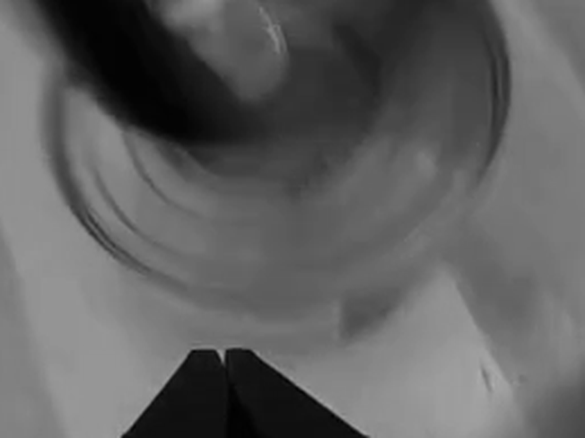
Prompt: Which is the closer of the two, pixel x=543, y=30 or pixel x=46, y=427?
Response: pixel x=46, y=427

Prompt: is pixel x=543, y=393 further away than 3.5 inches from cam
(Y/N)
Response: Y

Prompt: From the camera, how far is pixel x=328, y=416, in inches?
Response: around 3.2 inches

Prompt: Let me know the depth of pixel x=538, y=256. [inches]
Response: around 6.2 inches

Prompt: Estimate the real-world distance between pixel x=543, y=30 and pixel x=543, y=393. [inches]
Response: around 3.2 inches

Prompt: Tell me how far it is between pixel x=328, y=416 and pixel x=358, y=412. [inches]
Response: around 2.7 inches

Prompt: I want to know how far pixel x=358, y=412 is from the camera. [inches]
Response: around 5.9 inches

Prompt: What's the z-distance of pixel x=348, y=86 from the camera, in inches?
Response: around 5.5 inches

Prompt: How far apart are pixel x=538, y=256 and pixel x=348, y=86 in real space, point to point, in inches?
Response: around 2.1 inches

